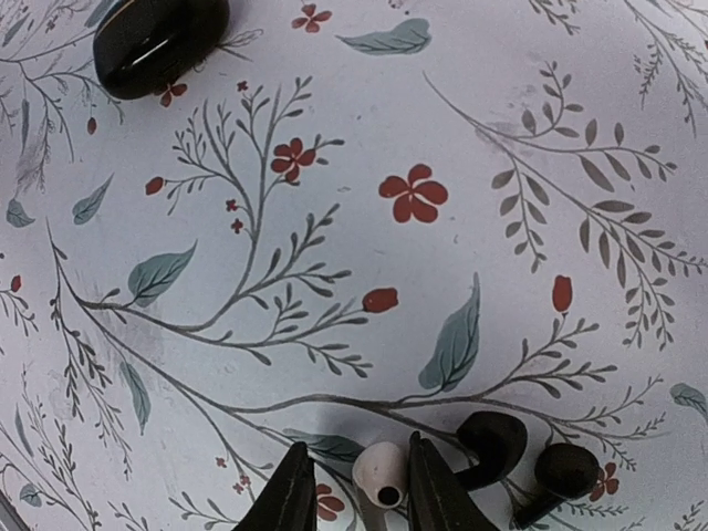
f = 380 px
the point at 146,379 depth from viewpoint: 0.111 meters
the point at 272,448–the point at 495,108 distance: 0.118 meters
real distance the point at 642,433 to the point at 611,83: 0.107 meters
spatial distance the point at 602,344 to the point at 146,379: 0.143 meters
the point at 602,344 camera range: 0.087 meters
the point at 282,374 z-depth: 0.103 meters
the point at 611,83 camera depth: 0.088 meters
